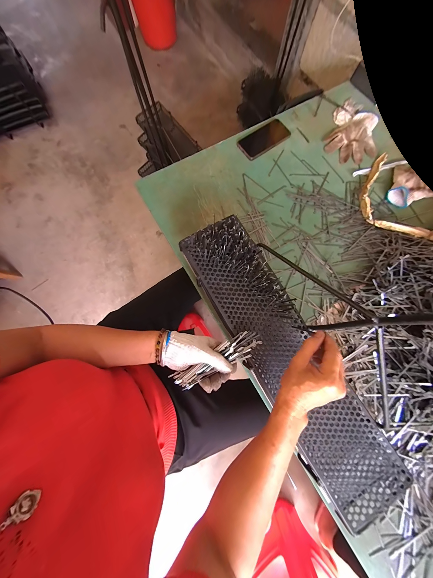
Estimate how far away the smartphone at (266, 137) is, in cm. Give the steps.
Edges: (242, 152), (285, 126)
Physical size across the view ≈ 15.4 cm
Size in the image = √((285 - 242)² + (152 - 126)²) = 50 px
Focal length ≈ 190 px
Distance from the camera = focal length × physical size / size in the image = 190 × 15.4 / 50 = 58.5 cm
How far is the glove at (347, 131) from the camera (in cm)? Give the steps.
Edges: (346, 100), (346, 162)
Physical size across the view ≈ 19.5 cm
Size in the image = 162 - 100 = 62 px
Distance from the camera = focal length × physical size / size in the image = 190 × 19.5 / 62 = 59.8 cm
